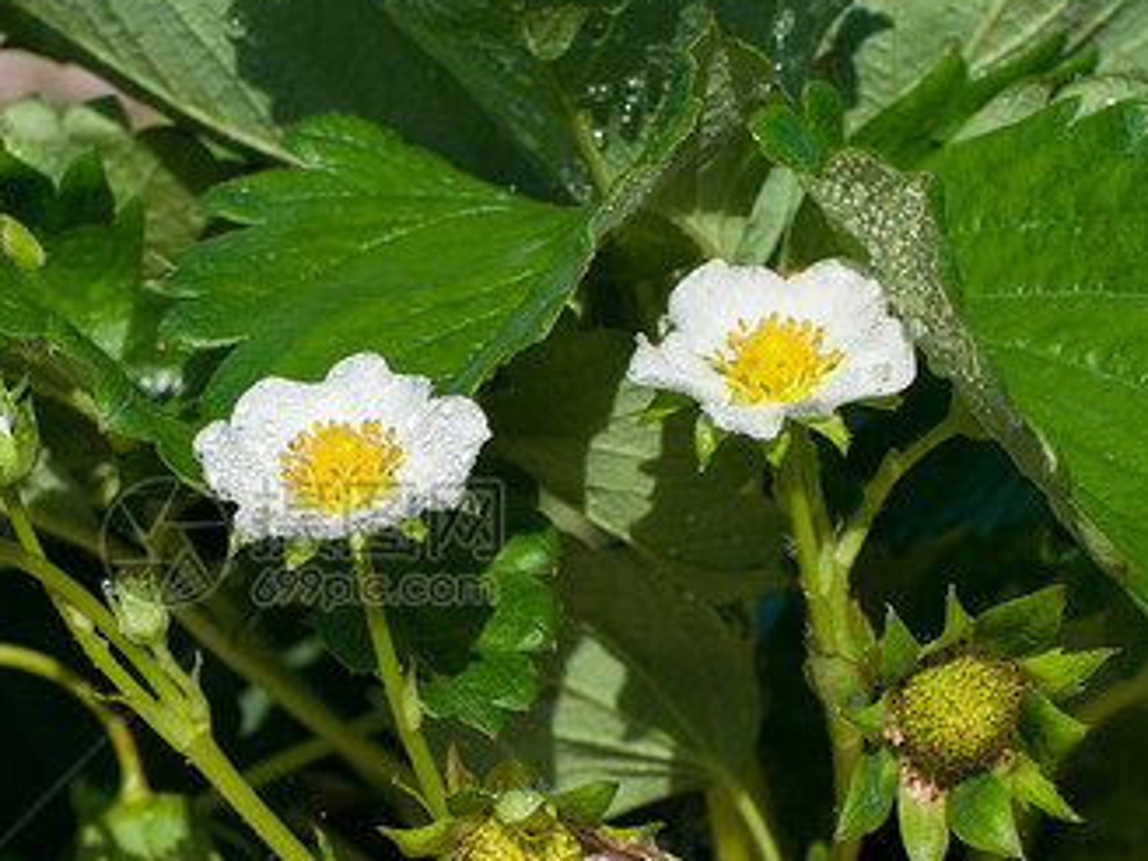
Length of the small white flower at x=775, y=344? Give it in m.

0.024

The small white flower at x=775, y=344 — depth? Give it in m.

0.275

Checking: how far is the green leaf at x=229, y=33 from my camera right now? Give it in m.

0.336

